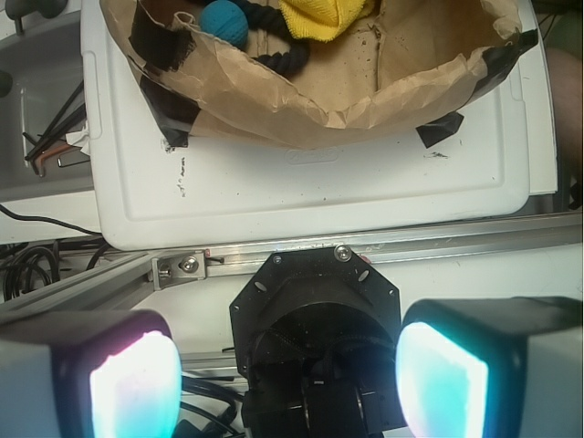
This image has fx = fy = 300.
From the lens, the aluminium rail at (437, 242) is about 0.259 m away.
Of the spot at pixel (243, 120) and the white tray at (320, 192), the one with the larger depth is the white tray at (320, 192).
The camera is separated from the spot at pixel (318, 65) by 0.267 m.
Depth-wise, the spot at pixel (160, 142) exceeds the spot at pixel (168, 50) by 0.123 m.
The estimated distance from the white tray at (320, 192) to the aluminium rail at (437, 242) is 0.111 m.
